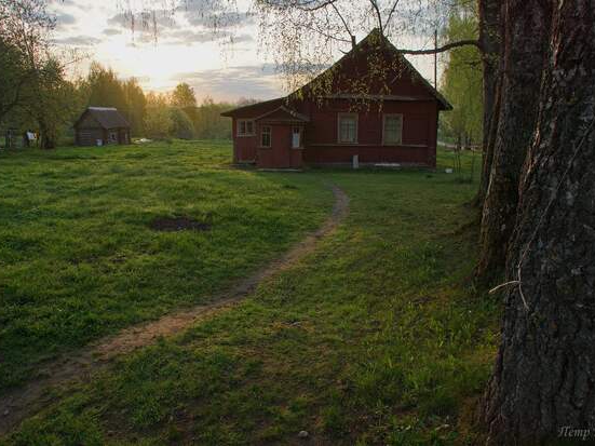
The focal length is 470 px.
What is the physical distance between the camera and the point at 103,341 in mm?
5591

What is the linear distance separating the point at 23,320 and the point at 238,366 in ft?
9.81

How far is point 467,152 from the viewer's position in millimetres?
46123

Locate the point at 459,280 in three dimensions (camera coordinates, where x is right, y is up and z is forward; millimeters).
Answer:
(2304, -813, 6579)

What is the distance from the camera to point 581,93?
2.76 m

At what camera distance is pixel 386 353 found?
190 inches

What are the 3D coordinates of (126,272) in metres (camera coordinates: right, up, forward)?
(-2.79, -0.81, 7.64)

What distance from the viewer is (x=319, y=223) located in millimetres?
11587

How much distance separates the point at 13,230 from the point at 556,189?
9734 millimetres

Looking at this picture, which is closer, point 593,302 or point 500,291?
point 593,302

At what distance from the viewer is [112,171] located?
809 inches

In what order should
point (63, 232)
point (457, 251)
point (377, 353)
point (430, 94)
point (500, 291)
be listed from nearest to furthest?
point (377, 353)
point (500, 291)
point (457, 251)
point (63, 232)
point (430, 94)

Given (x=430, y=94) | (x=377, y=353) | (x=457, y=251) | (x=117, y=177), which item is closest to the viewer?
(x=377, y=353)

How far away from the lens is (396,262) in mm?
7917

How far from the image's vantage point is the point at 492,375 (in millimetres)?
3375

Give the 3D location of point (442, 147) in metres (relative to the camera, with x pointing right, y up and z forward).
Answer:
(16.81, 8.79, 53.78)

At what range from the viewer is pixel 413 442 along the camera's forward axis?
347 centimetres

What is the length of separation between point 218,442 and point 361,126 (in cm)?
2278

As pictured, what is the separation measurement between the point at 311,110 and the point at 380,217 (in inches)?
561

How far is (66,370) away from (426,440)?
3.78 m

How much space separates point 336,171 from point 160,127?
5031 centimetres

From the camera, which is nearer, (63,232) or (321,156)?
(63,232)

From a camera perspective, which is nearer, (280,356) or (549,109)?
(549,109)
